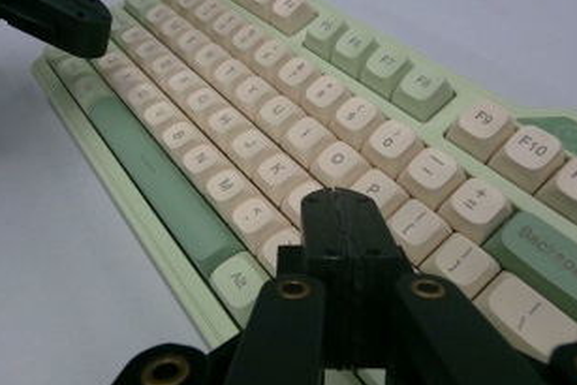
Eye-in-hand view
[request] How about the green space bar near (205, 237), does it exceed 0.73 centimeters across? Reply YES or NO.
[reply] YES
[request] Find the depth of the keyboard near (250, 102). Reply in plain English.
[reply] Estimated at 18.0 centimeters.
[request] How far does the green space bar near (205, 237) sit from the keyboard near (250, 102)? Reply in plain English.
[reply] The distance is about 6.5 centimeters.
